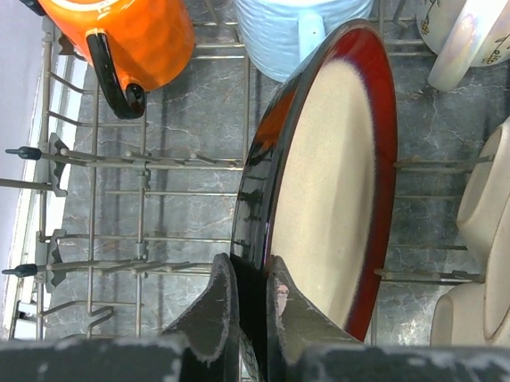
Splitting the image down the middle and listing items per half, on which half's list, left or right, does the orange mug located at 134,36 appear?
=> left
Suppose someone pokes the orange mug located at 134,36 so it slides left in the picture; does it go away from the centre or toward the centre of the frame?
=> away from the centre
